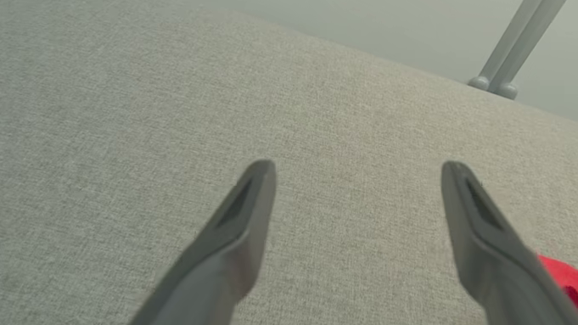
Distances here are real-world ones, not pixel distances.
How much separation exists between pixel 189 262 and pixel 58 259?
0.163 meters

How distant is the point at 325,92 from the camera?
13.94 inches

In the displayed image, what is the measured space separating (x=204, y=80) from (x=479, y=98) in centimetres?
27.4

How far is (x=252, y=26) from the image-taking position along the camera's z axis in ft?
1.375

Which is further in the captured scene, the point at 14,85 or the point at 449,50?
the point at 449,50

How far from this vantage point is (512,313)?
6.8cm

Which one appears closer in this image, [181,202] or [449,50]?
[181,202]

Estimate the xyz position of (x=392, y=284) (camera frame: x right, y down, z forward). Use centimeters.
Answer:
(6.0, 7.1, 23.6)

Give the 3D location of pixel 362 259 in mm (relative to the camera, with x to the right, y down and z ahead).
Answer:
(44, 58, 244)

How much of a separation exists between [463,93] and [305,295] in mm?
293

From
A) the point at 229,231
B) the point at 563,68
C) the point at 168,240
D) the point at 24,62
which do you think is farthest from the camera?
the point at 563,68

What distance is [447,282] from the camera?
243 mm

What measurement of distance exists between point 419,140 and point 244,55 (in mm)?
169

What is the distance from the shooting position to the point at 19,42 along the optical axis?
324 mm

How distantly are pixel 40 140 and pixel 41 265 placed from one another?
0.085 meters

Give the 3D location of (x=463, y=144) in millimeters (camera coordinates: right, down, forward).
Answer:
(151, -15, 343)

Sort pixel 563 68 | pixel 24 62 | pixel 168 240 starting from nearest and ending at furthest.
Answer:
pixel 168 240 → pixel 24 62 → pixel 563 68

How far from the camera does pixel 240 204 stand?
97 mm

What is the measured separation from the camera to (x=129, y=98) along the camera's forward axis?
301mm

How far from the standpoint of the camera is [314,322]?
0.703 ft

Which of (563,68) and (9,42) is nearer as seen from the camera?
(9,42)

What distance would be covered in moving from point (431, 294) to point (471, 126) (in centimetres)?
19.2

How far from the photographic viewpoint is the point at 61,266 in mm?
213
